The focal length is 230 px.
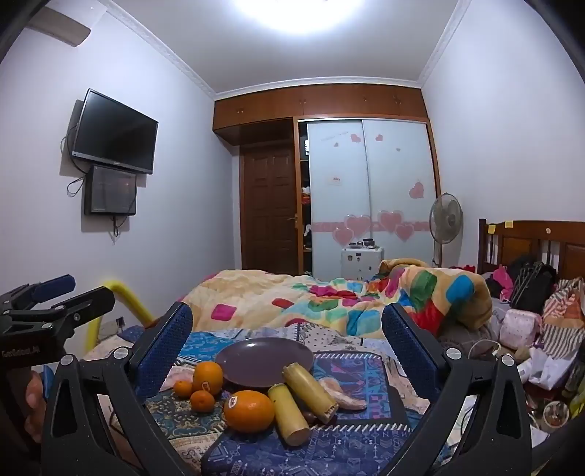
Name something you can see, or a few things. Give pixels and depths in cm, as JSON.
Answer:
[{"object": "empty purple plate", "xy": [261, 360], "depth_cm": 42.3}, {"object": "sticks", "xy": [288, 413], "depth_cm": 23.3}]

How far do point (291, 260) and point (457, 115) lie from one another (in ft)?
8.405

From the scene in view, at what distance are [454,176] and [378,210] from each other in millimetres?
886

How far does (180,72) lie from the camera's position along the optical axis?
1.629 m

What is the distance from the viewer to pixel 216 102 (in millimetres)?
2422

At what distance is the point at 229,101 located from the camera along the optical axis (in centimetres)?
238.7

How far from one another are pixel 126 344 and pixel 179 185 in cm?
166.8

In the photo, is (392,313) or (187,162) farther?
(187,162)

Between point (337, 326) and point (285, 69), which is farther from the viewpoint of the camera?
point (285, 69)

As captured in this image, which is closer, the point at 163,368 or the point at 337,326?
the point at 163,368

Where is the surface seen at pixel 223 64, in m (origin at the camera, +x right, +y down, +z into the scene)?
(-0.655, -1.877, 1.771)

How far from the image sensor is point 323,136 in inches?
88.53

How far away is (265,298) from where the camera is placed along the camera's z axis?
91.4 centimetres

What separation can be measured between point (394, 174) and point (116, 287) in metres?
2.611

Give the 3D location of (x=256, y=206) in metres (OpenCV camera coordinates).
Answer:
(-0.404, -0.499, 3.056)

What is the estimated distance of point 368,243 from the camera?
1974 mm

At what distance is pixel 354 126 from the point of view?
2.153 m

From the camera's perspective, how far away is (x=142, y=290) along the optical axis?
55.59 inches
